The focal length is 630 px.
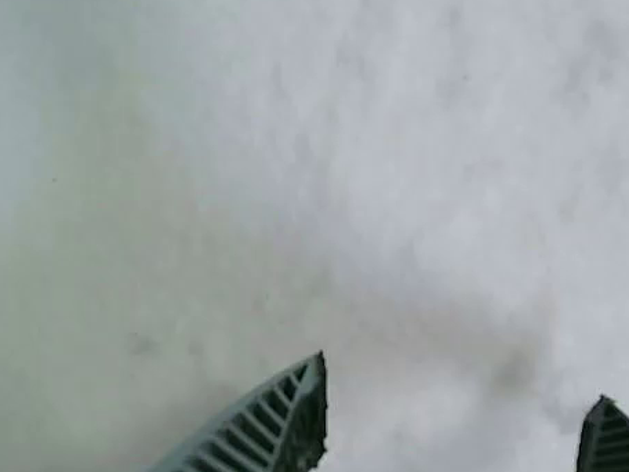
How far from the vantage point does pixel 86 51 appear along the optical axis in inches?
6.29

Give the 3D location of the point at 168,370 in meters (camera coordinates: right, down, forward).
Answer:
(-0.035, 0.033, 0.155)

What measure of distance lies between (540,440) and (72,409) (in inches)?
4.45

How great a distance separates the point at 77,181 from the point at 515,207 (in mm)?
106

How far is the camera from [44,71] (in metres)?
0.161

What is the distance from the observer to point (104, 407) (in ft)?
0.517

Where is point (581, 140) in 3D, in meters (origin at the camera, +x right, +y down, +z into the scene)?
(0.059, -0.021, 0.137)

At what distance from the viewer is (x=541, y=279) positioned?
0.451ft

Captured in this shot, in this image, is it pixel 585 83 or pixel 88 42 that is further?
pixel 88 42

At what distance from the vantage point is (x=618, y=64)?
13.5cm

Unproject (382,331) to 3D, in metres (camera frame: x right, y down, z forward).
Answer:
(0.016, 0.022, 0.144)

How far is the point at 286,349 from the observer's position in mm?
149

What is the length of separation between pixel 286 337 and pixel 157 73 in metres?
0.071

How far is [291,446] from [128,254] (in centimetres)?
7.4

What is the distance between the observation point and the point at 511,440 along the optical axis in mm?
138

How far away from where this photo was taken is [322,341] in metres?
0.147

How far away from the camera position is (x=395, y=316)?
14.4 centimetres

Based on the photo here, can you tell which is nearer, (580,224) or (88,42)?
(580,224)

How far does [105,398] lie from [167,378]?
1.7cm

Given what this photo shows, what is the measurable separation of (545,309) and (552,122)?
42 millimetres
